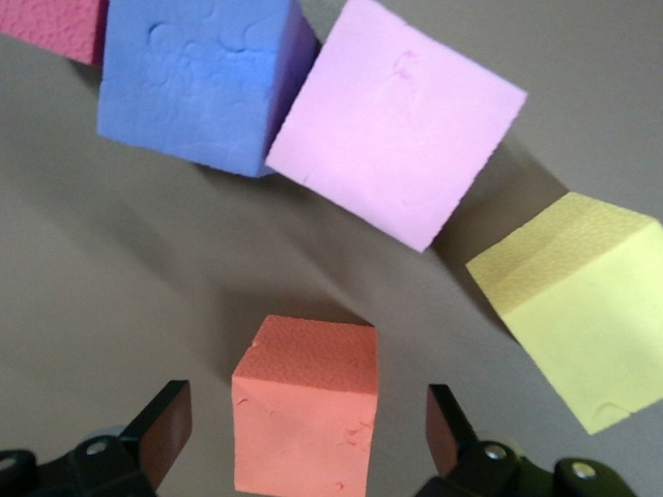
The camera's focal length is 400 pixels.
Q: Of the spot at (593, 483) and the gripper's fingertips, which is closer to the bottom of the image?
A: The spot at (593, 483).
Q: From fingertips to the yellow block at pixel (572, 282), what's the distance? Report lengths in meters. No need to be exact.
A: Approximately 0.11 m.
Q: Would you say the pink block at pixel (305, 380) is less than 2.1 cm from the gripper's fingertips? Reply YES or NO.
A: YES
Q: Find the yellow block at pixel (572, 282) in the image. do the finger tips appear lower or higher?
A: Lower.
